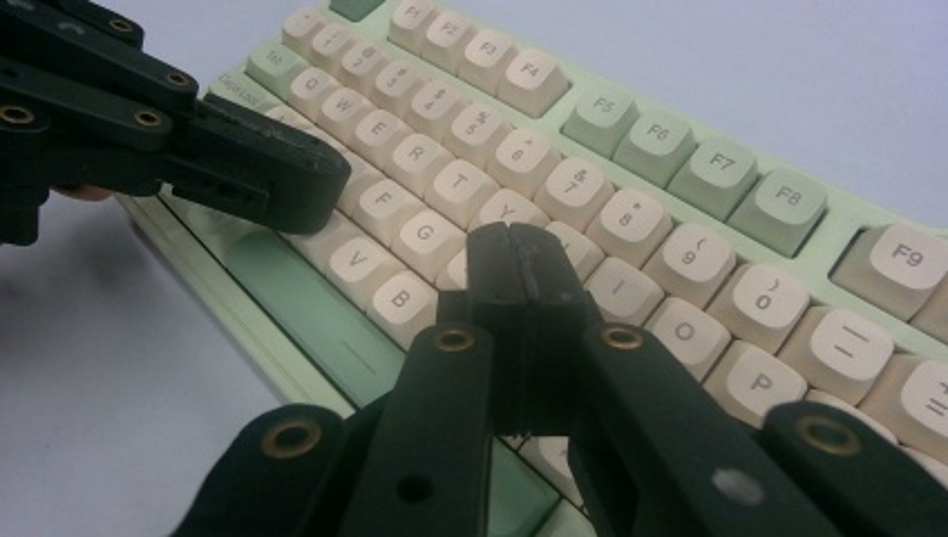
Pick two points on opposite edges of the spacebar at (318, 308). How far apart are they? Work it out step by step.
Physical size ≈ 1.7 cm
Edge pixels: (292, 337), (336, 290)
Size in pixels = sqrt((336 - 292)^2 + (337 - 290)^2) = 64 px
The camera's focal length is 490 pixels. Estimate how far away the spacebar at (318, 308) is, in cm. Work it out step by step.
Distance from the camera = focal length * physical size / size in pixels = 490 * 1.7 / 64 = 13.0 cm
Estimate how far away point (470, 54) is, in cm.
16.6
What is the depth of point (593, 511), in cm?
7.1
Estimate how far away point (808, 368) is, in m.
0.109
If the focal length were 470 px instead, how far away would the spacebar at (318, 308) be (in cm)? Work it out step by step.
Distance from the camera = focal length * physical size / size in pixels = 470 * 1.7 / 64 = 12.5 cm
